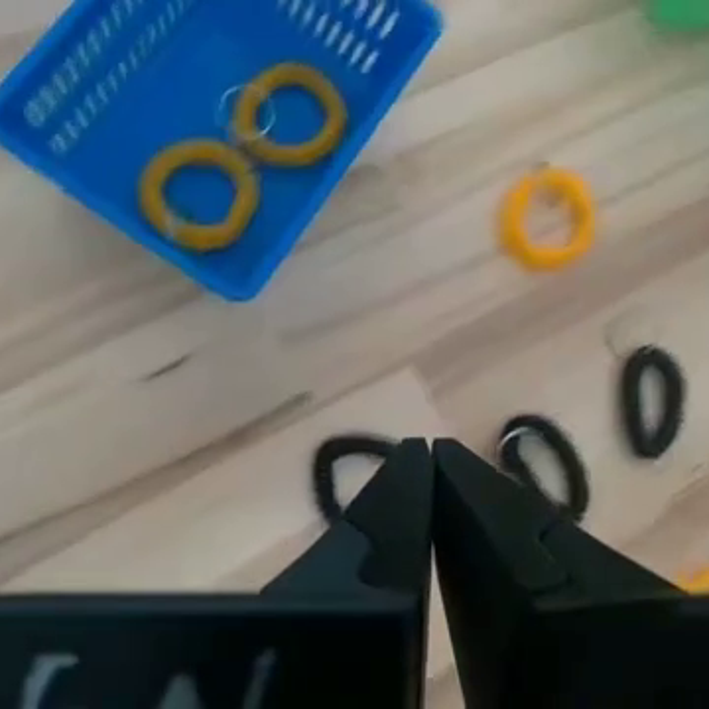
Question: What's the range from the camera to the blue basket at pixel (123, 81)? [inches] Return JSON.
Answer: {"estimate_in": 10.8}

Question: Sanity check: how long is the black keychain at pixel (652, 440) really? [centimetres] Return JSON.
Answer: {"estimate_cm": 5.9}

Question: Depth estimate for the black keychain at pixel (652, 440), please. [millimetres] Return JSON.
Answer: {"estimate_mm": 338}

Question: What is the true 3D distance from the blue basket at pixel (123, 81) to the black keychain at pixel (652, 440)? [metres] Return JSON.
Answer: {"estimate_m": 0.311}

